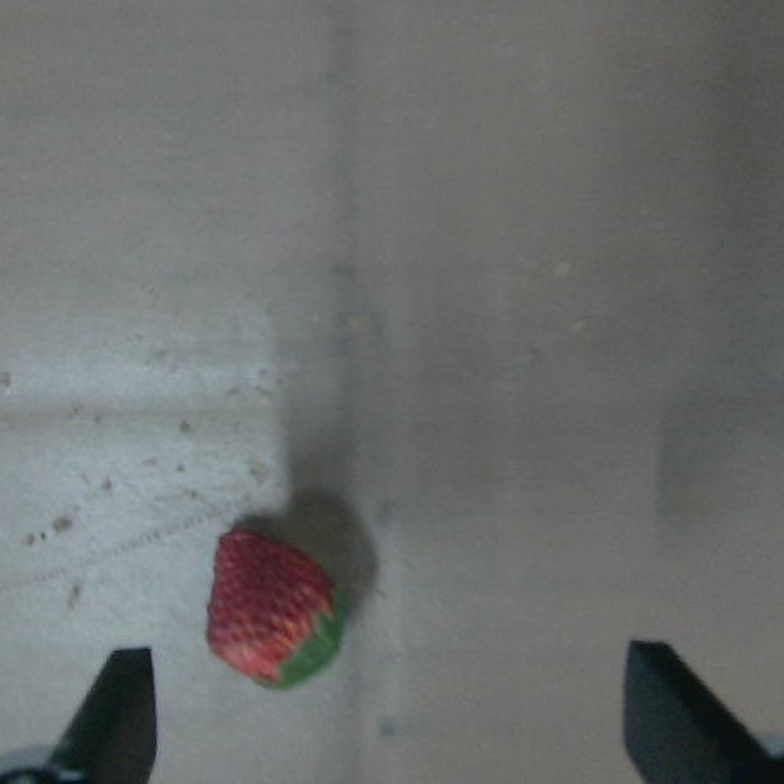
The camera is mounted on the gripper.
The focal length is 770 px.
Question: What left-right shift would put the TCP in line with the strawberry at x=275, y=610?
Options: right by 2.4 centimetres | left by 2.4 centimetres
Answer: left by 2.4 centimetres

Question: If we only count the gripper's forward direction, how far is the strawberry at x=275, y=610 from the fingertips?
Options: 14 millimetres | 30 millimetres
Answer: 14 millimetres

